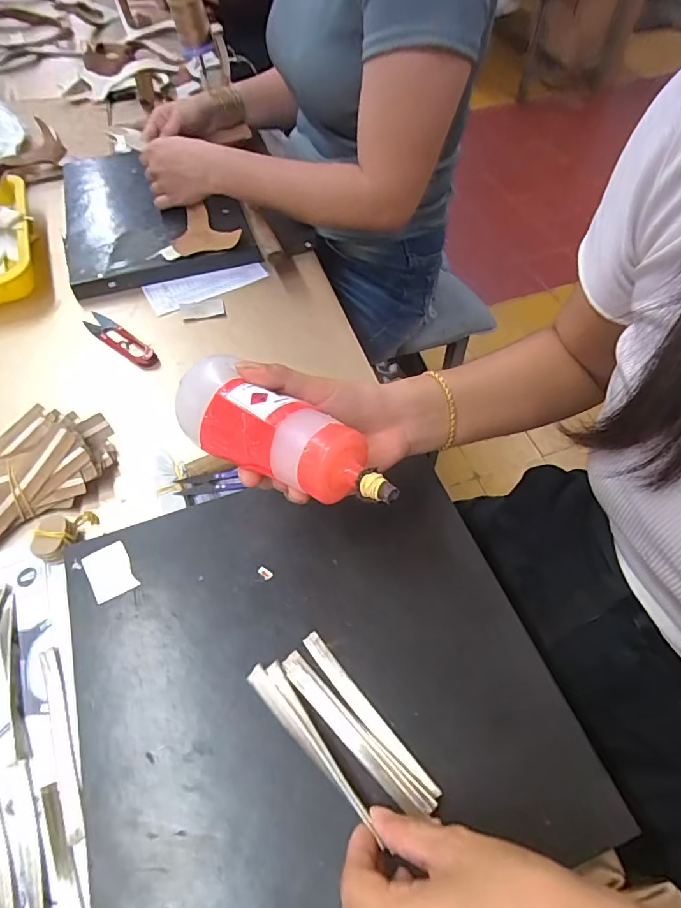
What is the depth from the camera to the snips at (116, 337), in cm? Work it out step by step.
Edges: (83, 320), (152, 367)
True size across the view ≈ 9.3 cm
Size in the image = √((152 - 83)² + (367 - 320)²) = 83 px
Focal length ≈ 480 px
Depth = focal length × true size / size in the image = 480 × 9.3 / 83 = 53.8 cm
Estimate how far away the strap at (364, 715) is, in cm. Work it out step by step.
Edges: (308, 636), (435, 799)
True size across the view ≈ 13.4 cm
Size in the image = √((435 - 308)² + (799 - 636)²) = 207 px
Depth = focal length × true size / size in the image = 480 × 13.4 / 207 = 31.1 cm
